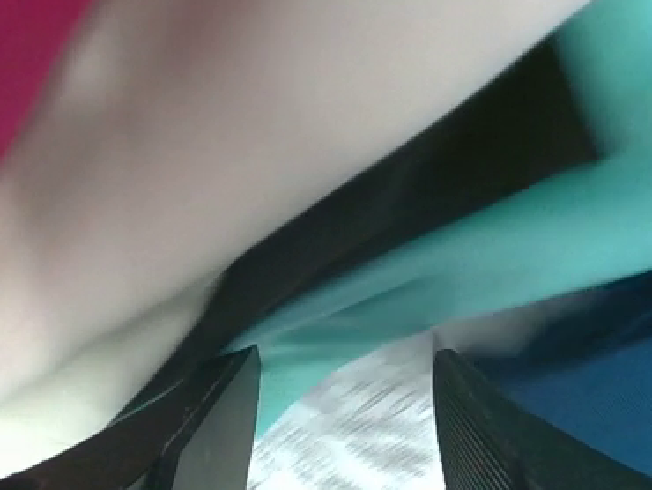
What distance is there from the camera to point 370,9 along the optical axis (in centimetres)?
7.9

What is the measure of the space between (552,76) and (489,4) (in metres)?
0.030

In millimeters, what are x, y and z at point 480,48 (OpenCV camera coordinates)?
(18, -22, 79)

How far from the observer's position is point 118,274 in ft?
0.346

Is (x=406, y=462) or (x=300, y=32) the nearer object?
(x=300, y=32)

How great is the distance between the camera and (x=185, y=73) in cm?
8.8

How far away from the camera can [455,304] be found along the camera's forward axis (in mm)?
131

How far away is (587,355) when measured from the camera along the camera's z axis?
0.455ft

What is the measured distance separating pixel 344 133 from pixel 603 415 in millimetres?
93

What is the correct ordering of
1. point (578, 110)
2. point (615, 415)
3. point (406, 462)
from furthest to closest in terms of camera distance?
1. point (406, 462)
2. point (615, 415)
3. point (578, 110)

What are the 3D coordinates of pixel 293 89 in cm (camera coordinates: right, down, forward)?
(-0.4, -1.9, 8.5)

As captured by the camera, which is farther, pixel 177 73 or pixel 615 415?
pixel 615 415

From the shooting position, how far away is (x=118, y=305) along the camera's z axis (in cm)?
10.8

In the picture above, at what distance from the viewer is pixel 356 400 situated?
0.522 feet

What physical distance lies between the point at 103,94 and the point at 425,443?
10.9 cm

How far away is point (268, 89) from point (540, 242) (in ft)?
0.183

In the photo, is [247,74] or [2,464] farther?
[2,464]

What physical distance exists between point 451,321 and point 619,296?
34mm

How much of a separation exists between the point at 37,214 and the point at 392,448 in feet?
0.323

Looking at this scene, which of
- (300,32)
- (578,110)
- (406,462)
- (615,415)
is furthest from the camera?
(406,462)

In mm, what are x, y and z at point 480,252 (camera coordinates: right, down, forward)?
(27, 1, 120)

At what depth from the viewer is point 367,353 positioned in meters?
0.153

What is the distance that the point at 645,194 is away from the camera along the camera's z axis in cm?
10.5
